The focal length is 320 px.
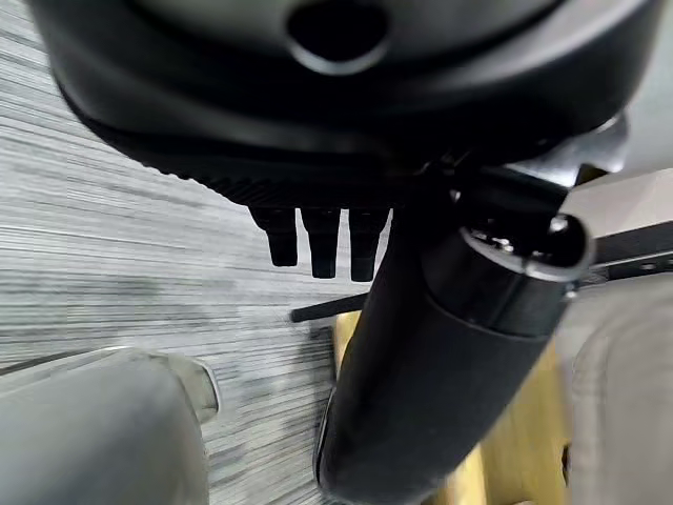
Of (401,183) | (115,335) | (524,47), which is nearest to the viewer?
(524,47)

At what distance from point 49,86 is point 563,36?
0.56 meters

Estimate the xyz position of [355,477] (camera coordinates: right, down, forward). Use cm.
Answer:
(0.1, 6.3, 9.5)

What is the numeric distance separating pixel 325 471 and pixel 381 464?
0.03m

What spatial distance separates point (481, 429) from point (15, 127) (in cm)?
53.8

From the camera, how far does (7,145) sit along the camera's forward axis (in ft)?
1.15

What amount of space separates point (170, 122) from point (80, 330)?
43.1 centimetres

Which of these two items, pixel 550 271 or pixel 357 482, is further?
pixel 357 482

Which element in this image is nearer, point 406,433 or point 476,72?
point 476,72

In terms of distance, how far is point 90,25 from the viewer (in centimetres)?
4.1

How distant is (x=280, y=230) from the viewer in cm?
14.4

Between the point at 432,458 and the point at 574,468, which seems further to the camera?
the point at 574,468

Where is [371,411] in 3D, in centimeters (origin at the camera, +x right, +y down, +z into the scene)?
(0.5, 3.7, 8.0)

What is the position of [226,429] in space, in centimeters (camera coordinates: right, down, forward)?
(-17.7, 23.4, 45.3)

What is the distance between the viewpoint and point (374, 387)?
7.7 centimetres

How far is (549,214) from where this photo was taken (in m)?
0.06

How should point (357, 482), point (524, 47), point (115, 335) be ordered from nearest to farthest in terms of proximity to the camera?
point (524, 47) < point (357, 482) < point (115, 335)

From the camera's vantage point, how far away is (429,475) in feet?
0.29

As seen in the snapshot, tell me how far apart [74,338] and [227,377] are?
0.620 ft

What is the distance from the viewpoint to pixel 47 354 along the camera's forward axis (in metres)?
0.34

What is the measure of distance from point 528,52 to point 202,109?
1.89 inches

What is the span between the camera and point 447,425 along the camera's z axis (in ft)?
0.24

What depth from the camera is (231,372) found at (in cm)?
47.3
